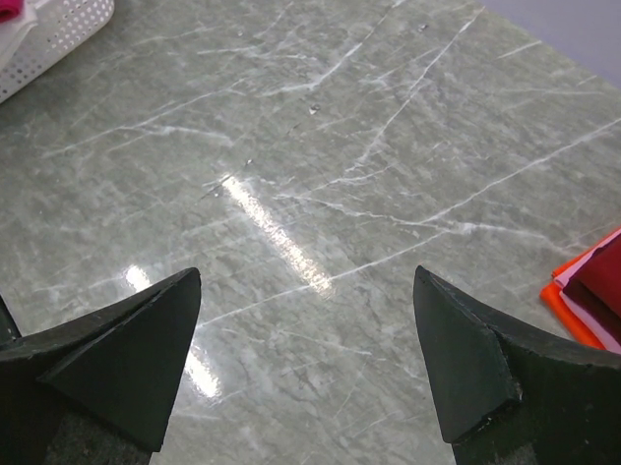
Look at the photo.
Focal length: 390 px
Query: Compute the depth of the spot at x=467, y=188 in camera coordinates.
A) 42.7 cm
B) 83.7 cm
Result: A) 42.7 cm
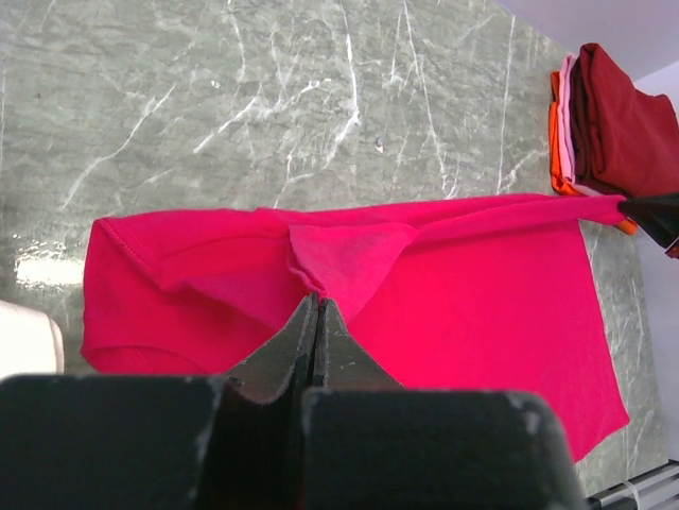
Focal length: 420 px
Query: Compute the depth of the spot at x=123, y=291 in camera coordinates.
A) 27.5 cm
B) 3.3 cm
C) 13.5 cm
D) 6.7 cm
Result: A) 27.5 cm
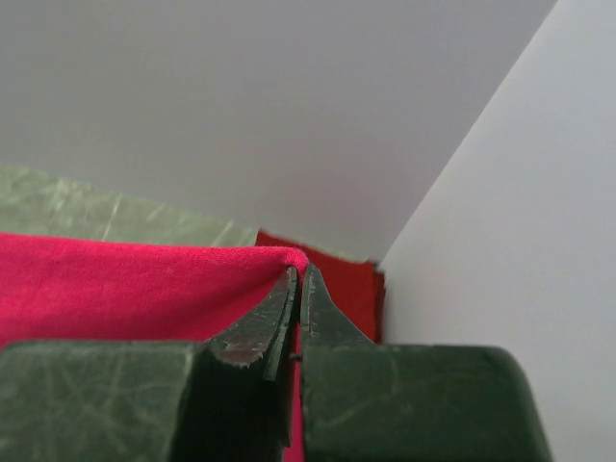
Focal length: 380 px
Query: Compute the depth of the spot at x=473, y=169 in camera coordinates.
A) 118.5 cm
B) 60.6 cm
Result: B) 60.6 cm
